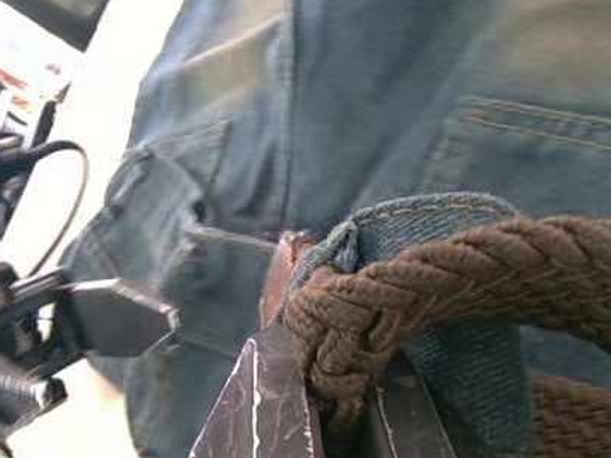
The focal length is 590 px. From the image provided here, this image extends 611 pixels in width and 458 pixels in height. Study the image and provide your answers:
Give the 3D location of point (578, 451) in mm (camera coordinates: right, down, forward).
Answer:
(47, 38, 100)

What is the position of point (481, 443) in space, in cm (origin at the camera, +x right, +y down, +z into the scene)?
(2.0, 2.5, 6.7)

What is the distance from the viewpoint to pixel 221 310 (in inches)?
9.97

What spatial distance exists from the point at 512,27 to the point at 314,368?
0.540ft

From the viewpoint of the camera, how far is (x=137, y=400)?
0.276 metres

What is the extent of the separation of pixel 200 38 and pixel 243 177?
6.58 inches

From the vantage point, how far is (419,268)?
0.234 ft

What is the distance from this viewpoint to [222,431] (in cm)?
6.5

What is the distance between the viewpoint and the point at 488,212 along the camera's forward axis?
94 mm

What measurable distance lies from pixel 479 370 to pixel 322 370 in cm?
2.5

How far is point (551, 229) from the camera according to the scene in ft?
0.239

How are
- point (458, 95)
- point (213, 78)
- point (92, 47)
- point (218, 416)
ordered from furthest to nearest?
point (92, 47), point (213, 78), point (458, 95), point (218, 416)

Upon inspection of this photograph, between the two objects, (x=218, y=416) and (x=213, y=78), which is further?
(x=213, y=78)

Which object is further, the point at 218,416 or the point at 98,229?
the point at 98,229

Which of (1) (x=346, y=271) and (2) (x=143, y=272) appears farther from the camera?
(2) (x=143, y=272)

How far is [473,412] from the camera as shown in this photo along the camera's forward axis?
83 mm

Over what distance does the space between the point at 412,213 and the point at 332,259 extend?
0.015 meters

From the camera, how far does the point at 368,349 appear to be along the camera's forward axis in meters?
0.071

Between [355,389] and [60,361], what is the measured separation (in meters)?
0.179

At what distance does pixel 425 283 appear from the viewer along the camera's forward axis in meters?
0.071

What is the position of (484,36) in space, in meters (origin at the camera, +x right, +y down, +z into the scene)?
(0.060, -0.064, 0.206)

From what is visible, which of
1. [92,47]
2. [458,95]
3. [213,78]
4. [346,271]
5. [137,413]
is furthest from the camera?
[92,47]

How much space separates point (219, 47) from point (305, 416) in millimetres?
349
